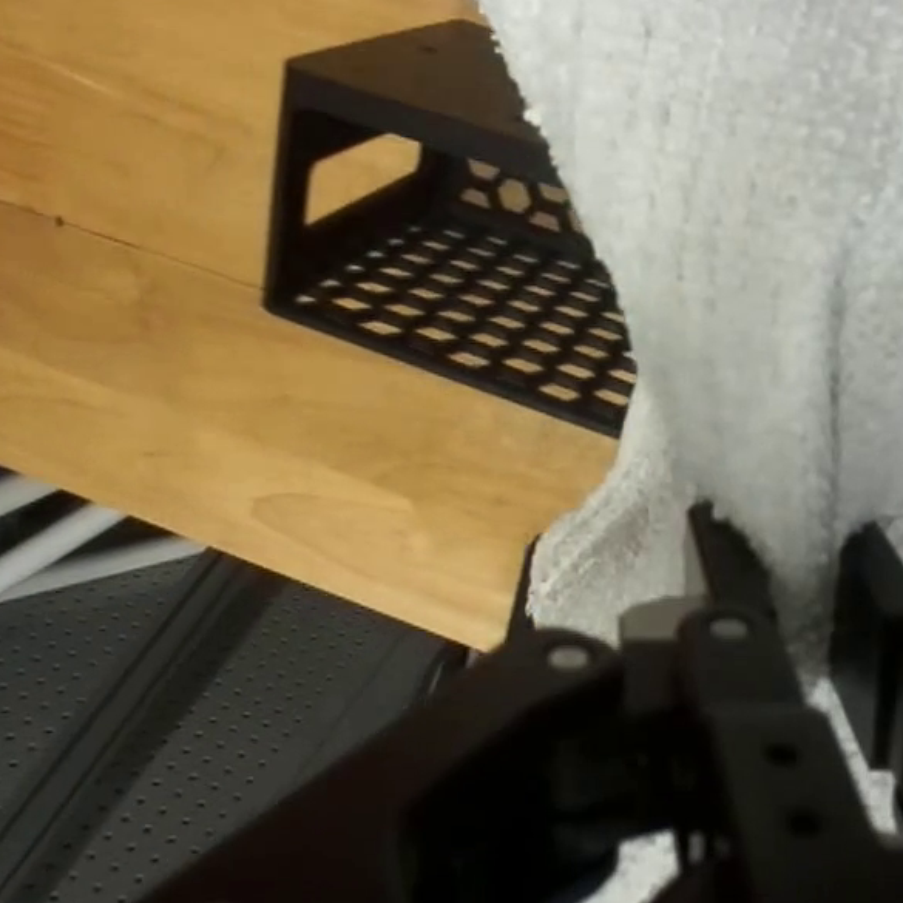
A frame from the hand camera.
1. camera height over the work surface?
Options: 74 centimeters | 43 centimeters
43 centimeters
